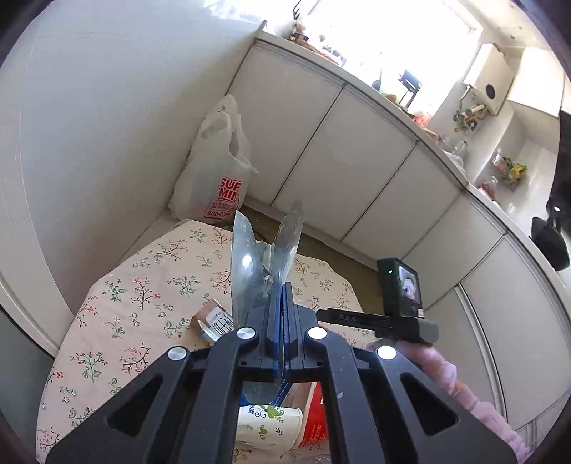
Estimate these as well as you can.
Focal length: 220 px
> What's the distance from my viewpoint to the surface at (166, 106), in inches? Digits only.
17
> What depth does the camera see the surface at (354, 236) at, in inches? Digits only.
43
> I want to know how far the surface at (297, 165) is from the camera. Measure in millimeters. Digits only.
910
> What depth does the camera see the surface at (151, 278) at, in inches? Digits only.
13
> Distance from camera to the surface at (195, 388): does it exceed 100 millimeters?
No
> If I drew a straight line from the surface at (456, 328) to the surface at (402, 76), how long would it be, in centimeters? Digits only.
126
